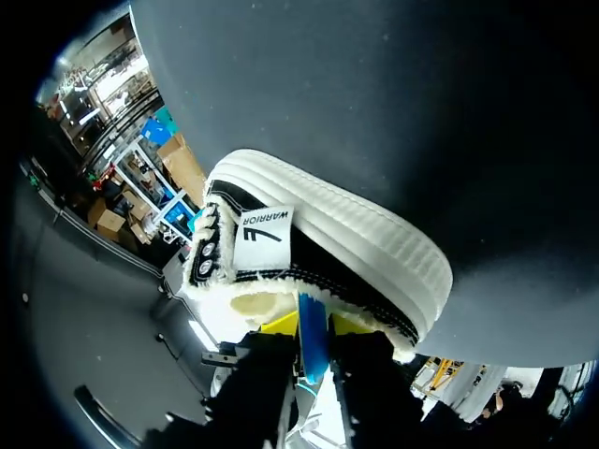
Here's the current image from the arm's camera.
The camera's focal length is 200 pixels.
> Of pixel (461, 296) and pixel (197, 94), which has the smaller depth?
pixel (461, 296)
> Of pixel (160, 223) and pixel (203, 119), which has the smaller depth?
pixel (203, 119)
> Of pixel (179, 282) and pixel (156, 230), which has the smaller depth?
pixel (156, 230)
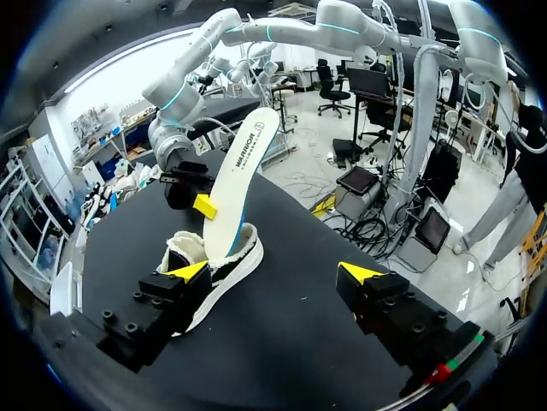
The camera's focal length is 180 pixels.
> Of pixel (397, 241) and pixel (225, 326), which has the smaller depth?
pixel (225, 326)
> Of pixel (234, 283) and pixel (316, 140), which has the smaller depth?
pixel (234, 283)
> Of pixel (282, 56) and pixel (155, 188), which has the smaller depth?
pixel (155, 188)
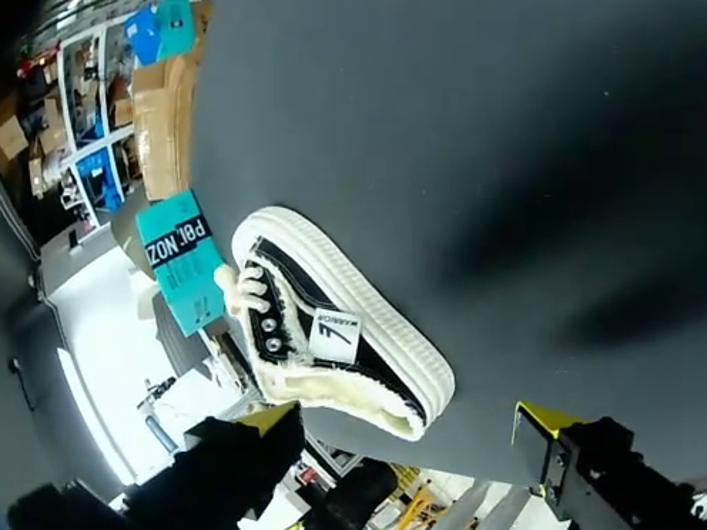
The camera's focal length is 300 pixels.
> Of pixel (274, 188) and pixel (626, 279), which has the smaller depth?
pixel (626, 279)
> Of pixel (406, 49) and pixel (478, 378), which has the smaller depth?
pixel (406, 49)
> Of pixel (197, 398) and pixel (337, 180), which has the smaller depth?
pixel (337, 180)
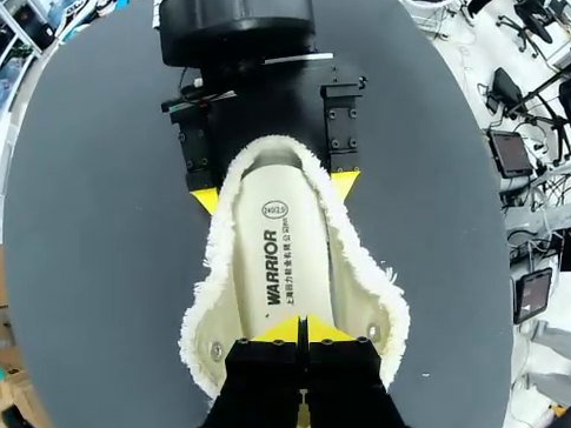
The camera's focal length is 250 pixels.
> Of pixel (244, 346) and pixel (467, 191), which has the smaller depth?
pixel (244, 346)
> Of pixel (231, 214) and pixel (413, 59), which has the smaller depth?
pixel (231, 214)
